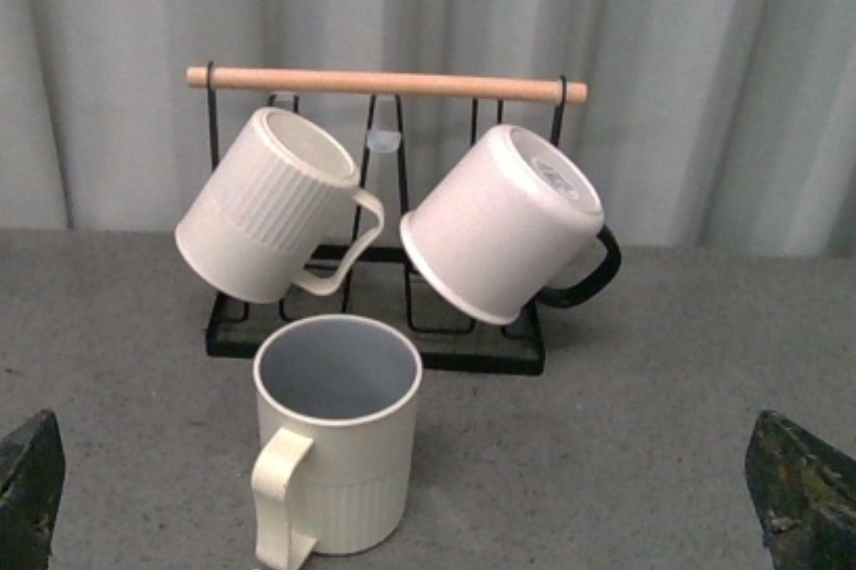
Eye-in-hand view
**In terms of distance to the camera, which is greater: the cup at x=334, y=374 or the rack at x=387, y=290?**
the rack

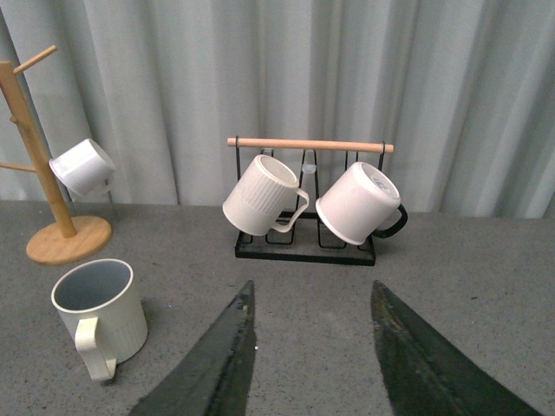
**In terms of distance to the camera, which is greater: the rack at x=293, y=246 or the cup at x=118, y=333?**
the rack

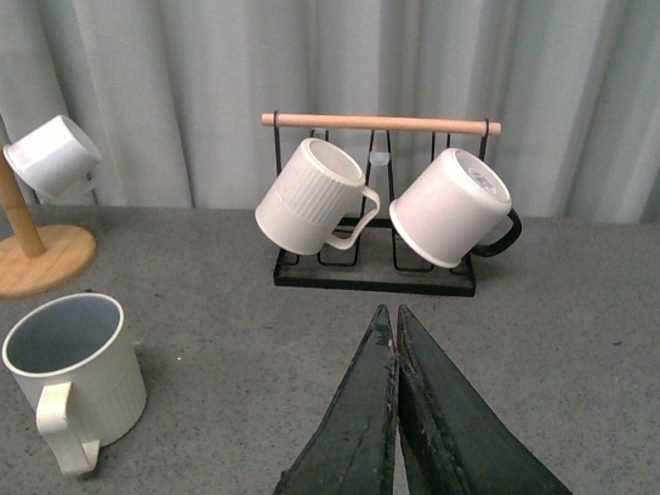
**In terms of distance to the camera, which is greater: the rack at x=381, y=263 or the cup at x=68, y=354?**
the rack

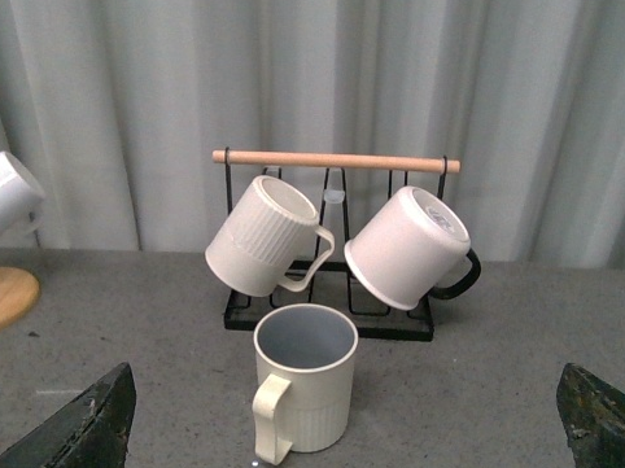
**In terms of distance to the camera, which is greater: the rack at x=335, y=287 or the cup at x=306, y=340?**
the rack

